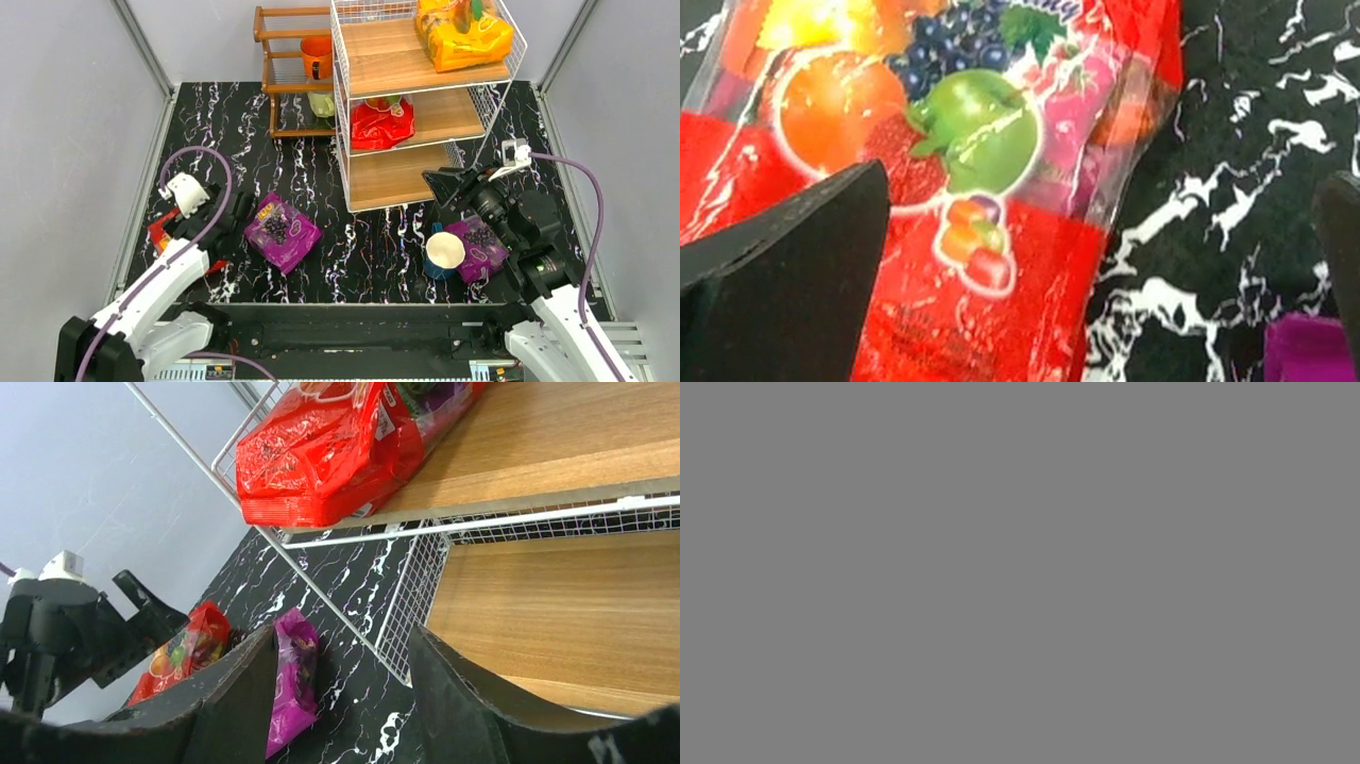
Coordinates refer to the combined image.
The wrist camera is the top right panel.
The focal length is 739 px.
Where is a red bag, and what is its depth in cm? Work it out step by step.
Pixel: (933, 125)
Edge pixels: (716, 37), (1128, 172)
Apparent span = √((1128 − 716)² + (172 − 37)²) = 434 px
Actual span ≈ 12.2 cm
Distance = focal length × actual span ÷ apparent span = 739 × 12.2 ÷ 434 = 20.8 cm
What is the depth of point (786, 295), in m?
0.100
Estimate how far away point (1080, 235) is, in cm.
20.0
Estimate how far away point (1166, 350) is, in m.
0.248
